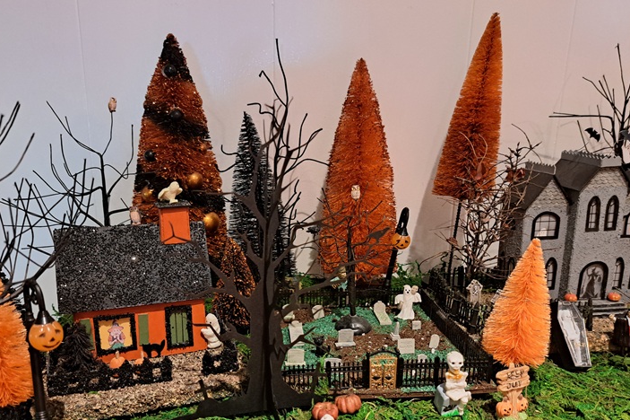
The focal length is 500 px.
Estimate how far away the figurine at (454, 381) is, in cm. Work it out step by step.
Opposite edges: (461, 354), (442, 415)
Physical size ~ 6.3 cm
Size in the image = sqrt((461 - 442)**2 + (415 - 354)**2) = 64 px
Depth = focal length * physical size / size in the image = 500 * 6.3 / 64 = 49.2 cm
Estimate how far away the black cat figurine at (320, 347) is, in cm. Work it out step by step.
Opposite edges: (321, 335), (321, 357)
Physical size ~ 2.5 cm
Size in the image = 357 - 335 = 22 px
Depth = focal length * physical size / size in the image = 500 * 2.5 / 22 = 56.8 cm
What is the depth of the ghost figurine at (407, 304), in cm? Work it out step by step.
Opposite edges: (408, 284), (408, 320)
Physical size ~ 4.9 cm
Size in the image = 320 - 284 = 36 px
Depth = focal length * physical size / size in the image = 500 * 4.9 / 36 = 68.1 cm
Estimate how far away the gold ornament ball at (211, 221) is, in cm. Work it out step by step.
Opposite edges: (211, 211), (211, 233)
Physical size ~ 2.8 cm
Size in the image = 233 - 211 = 22 px
Depth = focal length * physical size / size in the image = 500 * 2.8 / 22 = 63.6 cm
